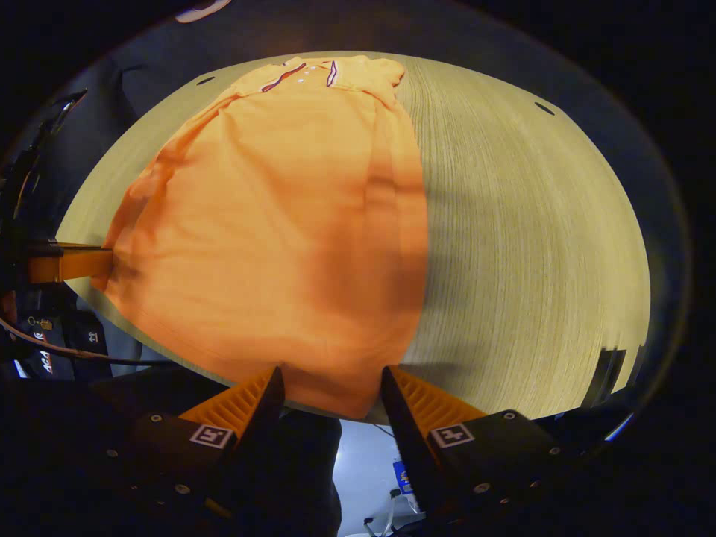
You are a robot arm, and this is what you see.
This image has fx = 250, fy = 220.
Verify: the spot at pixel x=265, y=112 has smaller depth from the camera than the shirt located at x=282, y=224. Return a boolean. False
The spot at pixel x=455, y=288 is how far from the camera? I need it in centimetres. Maybe 14.8 centimetres.
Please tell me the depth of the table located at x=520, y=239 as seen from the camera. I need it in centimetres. That's 16.2 centimetres.
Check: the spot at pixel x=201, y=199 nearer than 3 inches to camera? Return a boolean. False
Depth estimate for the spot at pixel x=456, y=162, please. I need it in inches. Estimated at 7.3 inches.
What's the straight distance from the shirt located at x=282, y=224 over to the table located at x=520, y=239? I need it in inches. Straight line: 7.2 inches.
